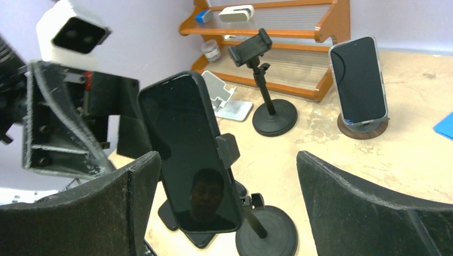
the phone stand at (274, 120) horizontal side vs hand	right
